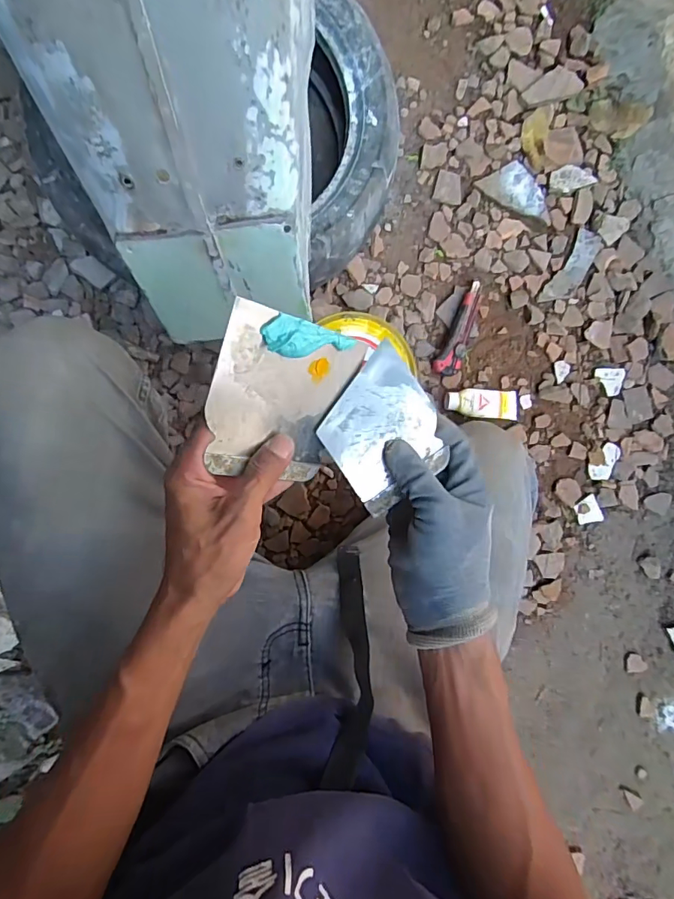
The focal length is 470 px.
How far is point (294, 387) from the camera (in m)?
0.34
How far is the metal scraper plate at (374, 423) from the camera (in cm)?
37.7
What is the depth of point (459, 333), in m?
0.71
